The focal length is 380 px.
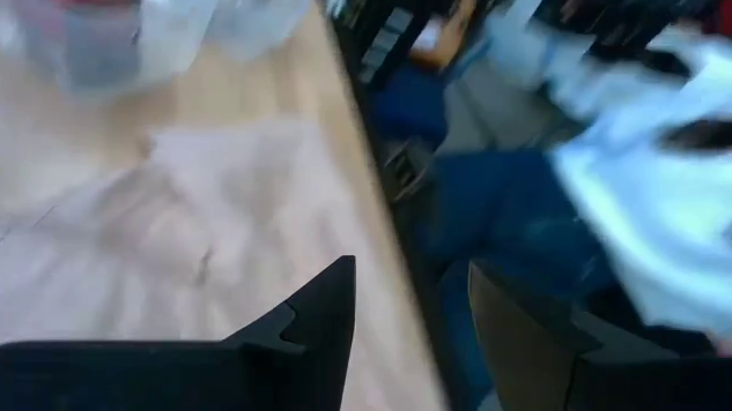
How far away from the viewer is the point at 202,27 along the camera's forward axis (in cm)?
32.5

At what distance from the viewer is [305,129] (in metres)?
0.341

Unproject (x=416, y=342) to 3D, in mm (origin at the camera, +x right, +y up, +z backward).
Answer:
(42, -113, -307)

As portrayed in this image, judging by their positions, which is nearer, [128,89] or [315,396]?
[315,396]

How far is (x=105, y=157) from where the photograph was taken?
0.876ft

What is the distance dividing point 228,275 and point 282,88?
23.7cm

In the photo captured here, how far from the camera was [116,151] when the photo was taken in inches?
10.75

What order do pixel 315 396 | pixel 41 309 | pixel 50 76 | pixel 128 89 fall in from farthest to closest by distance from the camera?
pixel 128 89
pixel 50 76
pixel 41 309
pixel 315 396

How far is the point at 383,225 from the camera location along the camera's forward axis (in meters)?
0.367

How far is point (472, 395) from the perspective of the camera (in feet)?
1.008

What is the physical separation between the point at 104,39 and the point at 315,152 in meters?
0.166

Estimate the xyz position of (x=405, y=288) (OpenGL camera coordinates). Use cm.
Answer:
(3.6, -7.5, -33.9)

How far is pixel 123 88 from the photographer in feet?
0.978

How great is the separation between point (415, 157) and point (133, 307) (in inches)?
10.04

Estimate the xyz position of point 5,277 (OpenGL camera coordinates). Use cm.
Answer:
(-17.7, -3.5, -18.3)

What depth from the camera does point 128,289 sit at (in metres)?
0.212

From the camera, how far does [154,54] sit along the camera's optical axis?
299 millimetres

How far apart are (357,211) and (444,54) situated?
40.99 inches

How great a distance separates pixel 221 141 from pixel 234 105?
0.088m

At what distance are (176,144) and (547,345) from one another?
274 millimetres

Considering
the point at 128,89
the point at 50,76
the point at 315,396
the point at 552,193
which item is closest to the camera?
the point at 315,396

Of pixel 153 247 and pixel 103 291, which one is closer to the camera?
pixel 103 291

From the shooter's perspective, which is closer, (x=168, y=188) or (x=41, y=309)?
(x=41, y=309)
